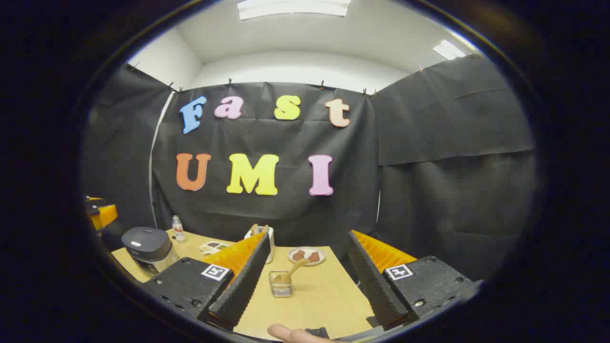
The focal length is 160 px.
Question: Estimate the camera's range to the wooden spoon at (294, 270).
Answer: 43.4 cm

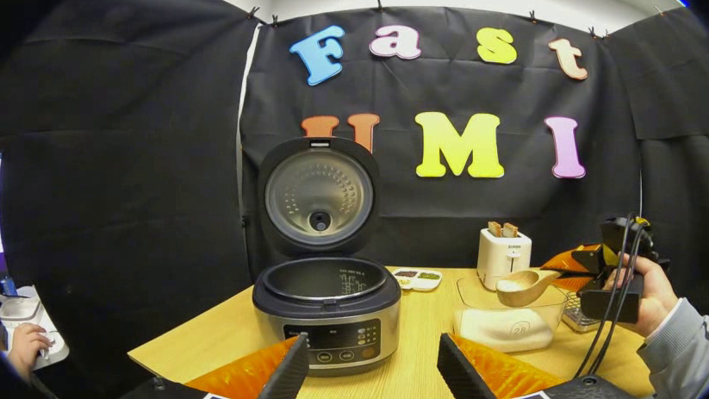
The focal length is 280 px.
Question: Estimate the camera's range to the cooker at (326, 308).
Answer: 31.5 cm

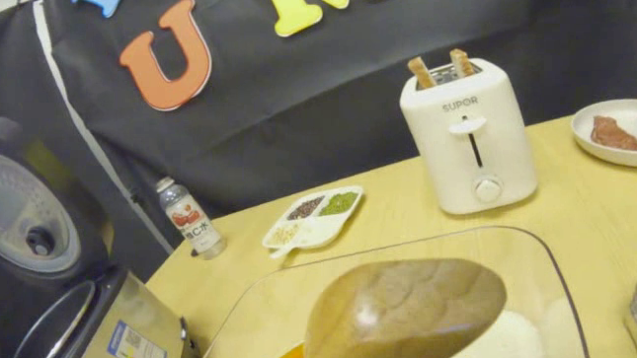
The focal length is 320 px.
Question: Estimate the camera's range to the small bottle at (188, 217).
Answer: 58.1 cm

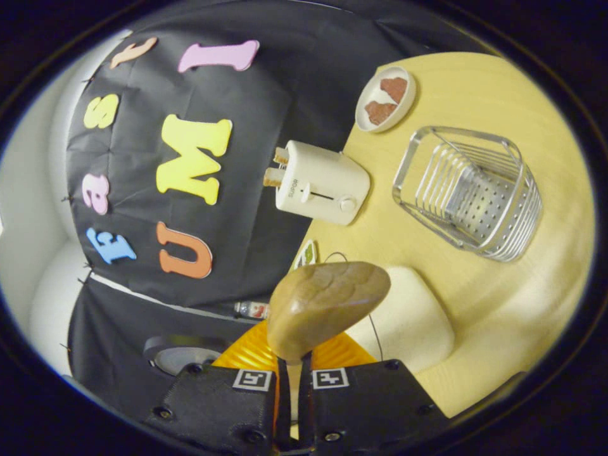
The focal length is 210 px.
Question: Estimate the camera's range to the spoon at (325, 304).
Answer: 6.5 cm

